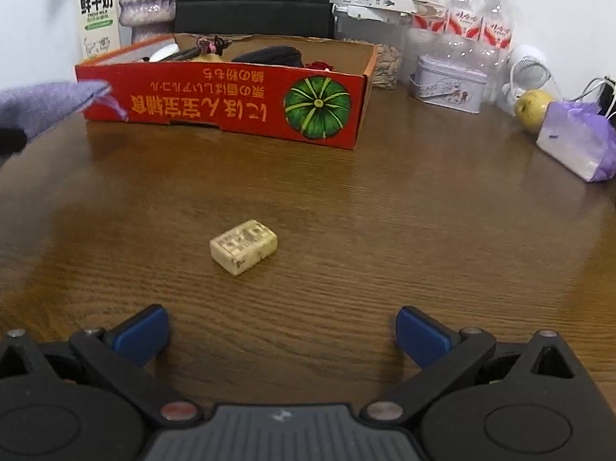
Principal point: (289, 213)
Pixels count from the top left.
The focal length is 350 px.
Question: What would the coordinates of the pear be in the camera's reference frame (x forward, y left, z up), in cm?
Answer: (38.5, -34.8, 16.6)

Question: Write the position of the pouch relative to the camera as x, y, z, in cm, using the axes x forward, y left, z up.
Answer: (19.4, 17.9, 8.4)

